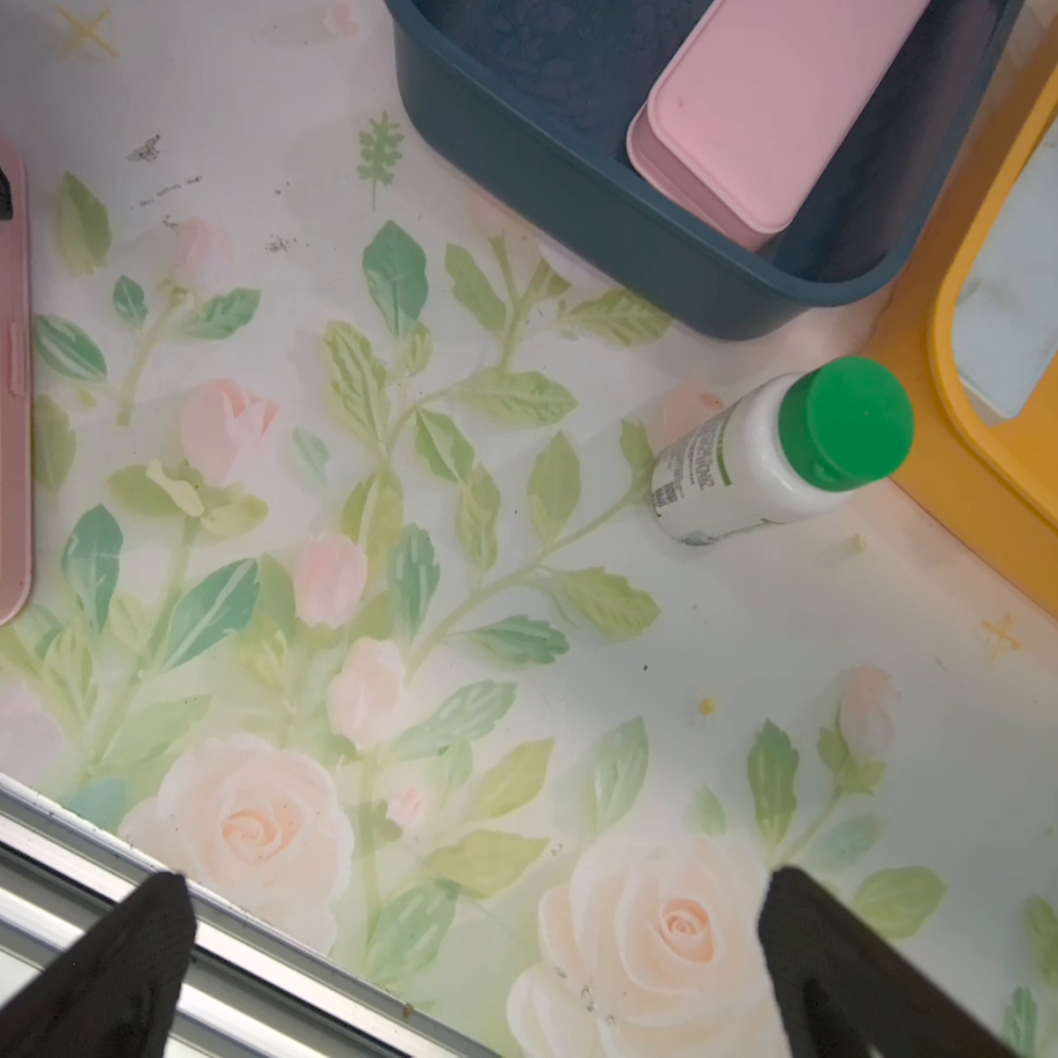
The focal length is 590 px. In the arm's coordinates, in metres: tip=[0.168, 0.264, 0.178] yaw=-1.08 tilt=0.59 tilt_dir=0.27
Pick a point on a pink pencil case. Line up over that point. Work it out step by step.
Pink pencil case: pixel (768, 82)
Spot straight below the gripper: (421, 718)
Error right in the picture ≈ 0.161 m
Error up in the picture ≈ 0.282 m
Picture right, in the arm's axes = (cos(yaw), sin(yaw)) = (cos(-1.08), sin(-1.08)) = (0.471, -0.882)
Picture up, in the arm's axes = (-sin(yaw), cos(yaw)) = (0.882, 0.471)
Move = error right * picture right + error up * picture up = 0.161 * (0.471, -0.882) + 0.282 * (0.882, 0.471) = (0.325, -0.009) m
New position = tip + move = (0.168, 0.264) + (0.325, -0.009) = (0.493, 0.255) m
Distance to move = sqrt(0.325^2 + (-0.009)^2) = 0.325 m
Already lined up (within 0.02 m)? 0.325 >= 0.02, so no
